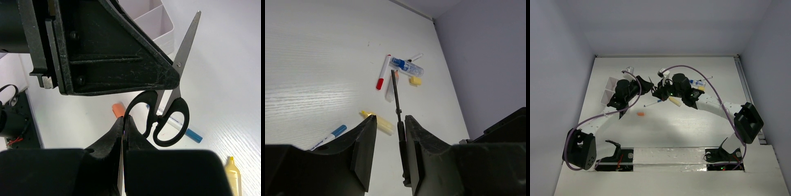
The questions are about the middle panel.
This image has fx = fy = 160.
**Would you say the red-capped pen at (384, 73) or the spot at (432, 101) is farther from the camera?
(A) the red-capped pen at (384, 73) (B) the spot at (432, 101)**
(B) the spot at (432, 101)

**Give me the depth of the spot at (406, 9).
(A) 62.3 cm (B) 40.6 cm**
(A) 62.3 cm

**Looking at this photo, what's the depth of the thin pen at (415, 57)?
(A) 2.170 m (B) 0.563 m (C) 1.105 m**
(B) 0.563 m

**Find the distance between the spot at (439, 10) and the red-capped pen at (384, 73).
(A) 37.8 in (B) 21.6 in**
(B) 21.6 in

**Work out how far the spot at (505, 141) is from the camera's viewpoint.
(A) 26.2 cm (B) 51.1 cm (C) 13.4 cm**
(C) 13.4 cm

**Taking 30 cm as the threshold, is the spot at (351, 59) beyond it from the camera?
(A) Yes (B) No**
(A) Yes

